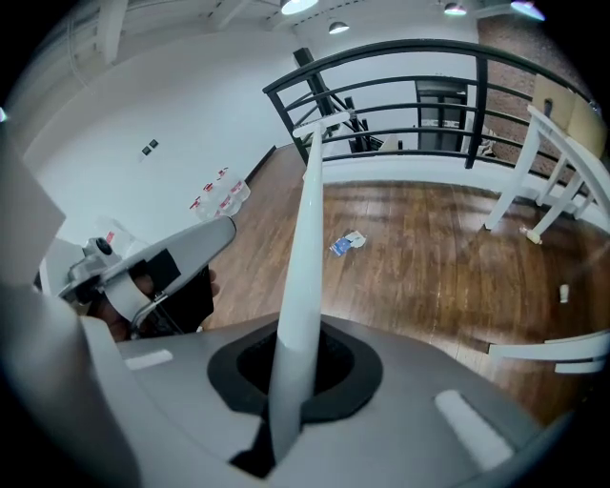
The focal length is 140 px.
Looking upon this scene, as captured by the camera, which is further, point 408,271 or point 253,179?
point 253,179

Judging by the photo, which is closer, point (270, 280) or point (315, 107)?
point (270, 280)

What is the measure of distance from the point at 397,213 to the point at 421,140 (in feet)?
21.339

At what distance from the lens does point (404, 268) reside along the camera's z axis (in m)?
0.715

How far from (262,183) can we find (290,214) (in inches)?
40.20

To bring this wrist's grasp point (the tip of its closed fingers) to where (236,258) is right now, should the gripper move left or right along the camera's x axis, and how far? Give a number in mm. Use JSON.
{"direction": "left", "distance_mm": 662}

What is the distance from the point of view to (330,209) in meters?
1.185

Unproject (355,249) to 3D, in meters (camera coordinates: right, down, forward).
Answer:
(0.352, 0.056, 0.910)

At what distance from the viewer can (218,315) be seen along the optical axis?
111.3 centimetres

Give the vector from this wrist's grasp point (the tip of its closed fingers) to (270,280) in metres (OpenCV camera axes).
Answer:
(-0.241, 0.256, 0.969)

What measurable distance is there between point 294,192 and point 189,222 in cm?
140.4

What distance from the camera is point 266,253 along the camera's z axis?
4.080 ft

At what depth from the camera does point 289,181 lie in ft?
5.633

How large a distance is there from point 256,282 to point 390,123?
6.323 metres

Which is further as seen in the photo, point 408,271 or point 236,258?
point 236,258

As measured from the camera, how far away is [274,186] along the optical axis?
181.0 cm

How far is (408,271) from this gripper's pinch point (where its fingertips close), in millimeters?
854

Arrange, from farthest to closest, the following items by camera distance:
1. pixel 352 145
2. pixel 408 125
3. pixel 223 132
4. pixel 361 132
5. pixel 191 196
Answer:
pixel 408 125 > pixel 352 145 > pixel 223 132 > pixel 191 196 > pixel 361 132

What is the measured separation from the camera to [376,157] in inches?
44.25

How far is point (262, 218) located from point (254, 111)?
7.831 ft

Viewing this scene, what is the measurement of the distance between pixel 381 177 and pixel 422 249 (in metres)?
0.711

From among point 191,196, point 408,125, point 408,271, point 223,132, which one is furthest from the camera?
point 408,125

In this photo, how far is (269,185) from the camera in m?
1.899

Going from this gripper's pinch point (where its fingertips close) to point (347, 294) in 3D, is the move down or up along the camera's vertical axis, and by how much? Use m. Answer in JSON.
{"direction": "down", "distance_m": 0.263}

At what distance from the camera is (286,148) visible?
8.060 feet

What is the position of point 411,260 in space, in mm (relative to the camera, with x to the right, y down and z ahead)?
(632, 116, 715)

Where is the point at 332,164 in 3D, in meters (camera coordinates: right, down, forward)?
(0.305, -0.781, 1.355)
